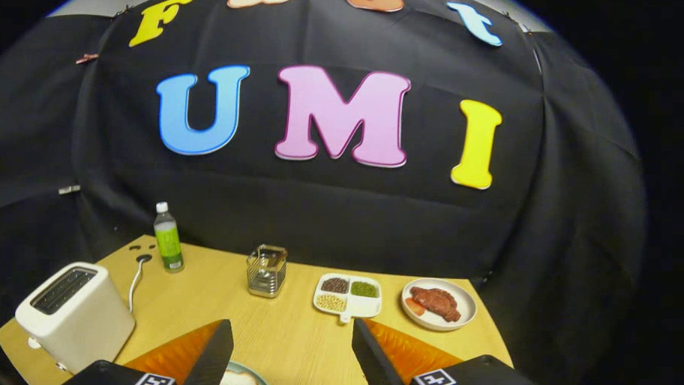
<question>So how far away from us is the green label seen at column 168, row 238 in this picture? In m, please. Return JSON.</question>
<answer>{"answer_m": 0.51}</answer>
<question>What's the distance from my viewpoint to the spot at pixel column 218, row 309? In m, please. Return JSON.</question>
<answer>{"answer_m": 0.43}</answer>
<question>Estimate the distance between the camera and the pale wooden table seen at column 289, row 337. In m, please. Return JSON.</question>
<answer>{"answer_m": 0.39}</answer>
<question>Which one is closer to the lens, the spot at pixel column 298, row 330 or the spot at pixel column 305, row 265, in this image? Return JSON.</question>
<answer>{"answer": "spot at pixel column 298, row 330"}</answer>
